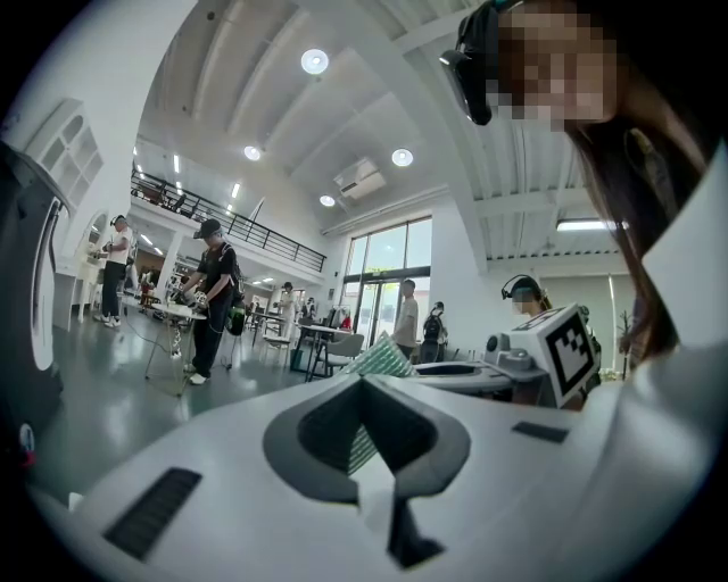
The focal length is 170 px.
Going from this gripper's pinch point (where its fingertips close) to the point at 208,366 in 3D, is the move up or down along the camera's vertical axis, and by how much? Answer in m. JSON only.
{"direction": "down", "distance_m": 0.660}

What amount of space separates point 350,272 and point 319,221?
2.47 meters

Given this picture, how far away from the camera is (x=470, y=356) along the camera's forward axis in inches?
111.00

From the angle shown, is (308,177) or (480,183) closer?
(480,183)

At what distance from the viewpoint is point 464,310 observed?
317.6cm

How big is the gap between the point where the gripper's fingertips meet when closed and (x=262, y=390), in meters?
1.91

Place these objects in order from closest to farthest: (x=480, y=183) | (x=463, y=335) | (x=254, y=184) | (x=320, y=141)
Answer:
1. (x=480, y=183)
2. (x=463, y=335)
3. (x=320, y=141)
4. (x=254, y=184)

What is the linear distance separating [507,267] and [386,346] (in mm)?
3916

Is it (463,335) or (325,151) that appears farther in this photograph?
(325,151)

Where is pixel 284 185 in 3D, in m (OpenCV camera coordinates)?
(-2.596, -3.634, 5.019)

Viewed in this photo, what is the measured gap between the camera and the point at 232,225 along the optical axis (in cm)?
409.1

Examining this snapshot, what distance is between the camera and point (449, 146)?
1.10 meters

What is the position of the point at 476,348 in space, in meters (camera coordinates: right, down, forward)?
(2.189, 1.073, 2.846)

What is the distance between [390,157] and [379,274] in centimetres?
321.3

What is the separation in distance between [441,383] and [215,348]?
1.94 m

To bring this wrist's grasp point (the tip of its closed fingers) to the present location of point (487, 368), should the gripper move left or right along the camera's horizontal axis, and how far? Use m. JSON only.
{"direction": "right", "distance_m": 0.113}

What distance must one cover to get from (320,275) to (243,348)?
3889 mm

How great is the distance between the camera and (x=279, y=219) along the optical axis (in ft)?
16.97

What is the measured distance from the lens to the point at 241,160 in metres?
3.81

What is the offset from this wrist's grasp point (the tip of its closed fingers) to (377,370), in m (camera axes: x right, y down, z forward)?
(0.005, 0.013, 0.029)

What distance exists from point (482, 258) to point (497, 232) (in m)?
0.56

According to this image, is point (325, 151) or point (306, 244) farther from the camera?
point (306, 244)

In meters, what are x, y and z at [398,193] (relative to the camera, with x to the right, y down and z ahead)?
(1.041, -2.761, 4.359)

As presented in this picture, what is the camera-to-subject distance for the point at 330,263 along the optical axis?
6268mm

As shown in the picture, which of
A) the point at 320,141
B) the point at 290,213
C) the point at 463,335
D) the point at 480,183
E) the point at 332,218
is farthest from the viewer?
the point at 332,218

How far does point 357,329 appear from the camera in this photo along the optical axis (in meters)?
5.16

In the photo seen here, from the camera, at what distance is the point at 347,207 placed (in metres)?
5.42
